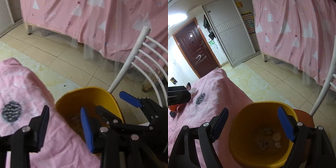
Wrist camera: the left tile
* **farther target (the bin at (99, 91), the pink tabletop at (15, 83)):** bin
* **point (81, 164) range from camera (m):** 0.157
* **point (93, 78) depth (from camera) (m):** 1.199
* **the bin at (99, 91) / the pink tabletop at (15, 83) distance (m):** 0.280
